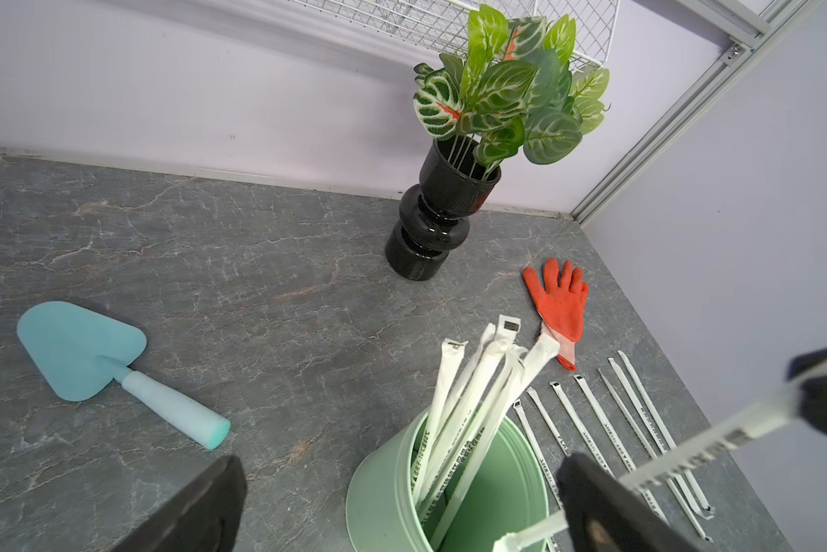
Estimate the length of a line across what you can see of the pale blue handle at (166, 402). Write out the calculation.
True size ~ 10.6 cm
Opposite edges: (124, 376), (223, 438)
Size in the image = sqrt((223 - 124)**2 + (438 - 376)**2) = 117 px
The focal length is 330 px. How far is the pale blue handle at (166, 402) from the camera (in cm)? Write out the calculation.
Distance from the camera = focal length * true size / size in the image = 330 * 10.6 / 117 = 29.9 cm
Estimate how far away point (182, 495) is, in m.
0.075
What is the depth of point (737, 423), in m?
0.095
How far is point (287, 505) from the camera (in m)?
0.299
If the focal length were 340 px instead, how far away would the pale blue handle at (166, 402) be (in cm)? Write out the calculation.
Distance from the camera = focal length * true size / size in the image = 340 * 10.6 / 117 = 30.8 cm
